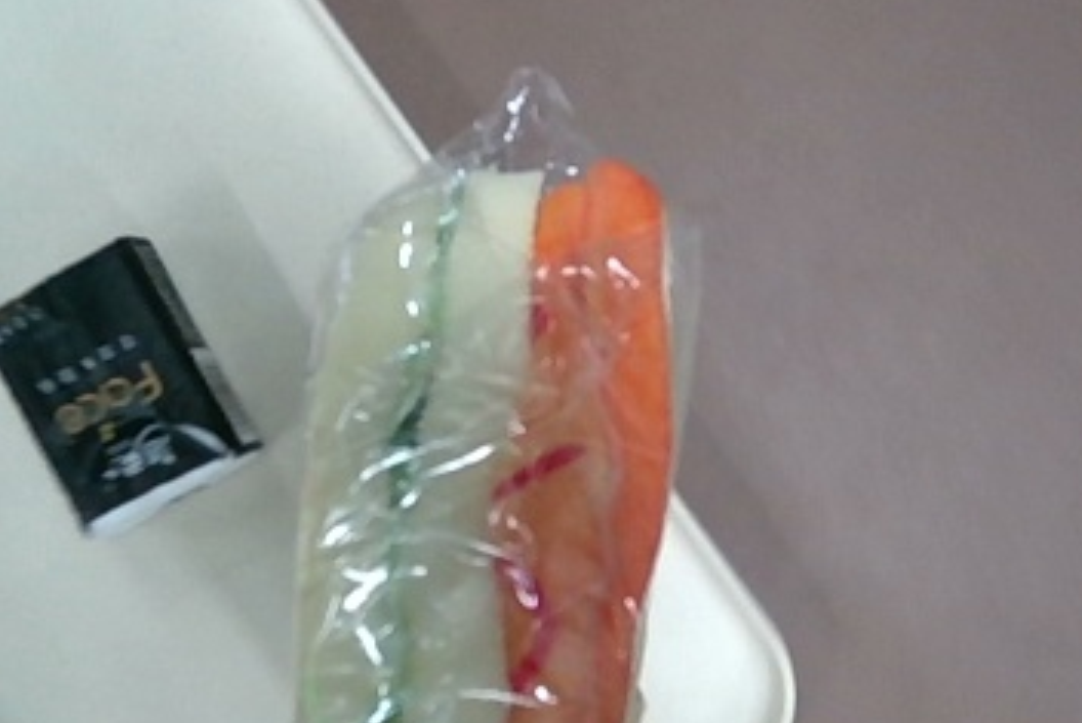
Query: Printing this photo line by line beginning at the top, would the black packet @ (115, 389) start printing earlier than the sandwich?
Result: Yes.
Query: To make the sandwich as far from the camera as the black packet @ (115, 389), which way would the sandwich need to move, away from the camera or toward the camera?
Result: Away from the camera.
Query: If this photo were rotated 90 degrees counterclockwise, would the black packet @ (115, 389) be above or below the sandwich?
Result: Below.
Query: If the image were flipped top-to-bottom, would the black packet @ (115, 389) lie to the left or right of the sandwich?
Result: Left.
Query: If a printer prints this photo starting from its top edge, which of the black packet @ (115, 389) or the sandwich gets printed first?
Result: The black packet.
Query: If the two were slid sideways, each keeping its distance from the camera, until they overlapped in the picture, which of the black packet @ (115, 389) or the sandwich would be on top?
Result: The sandwich.
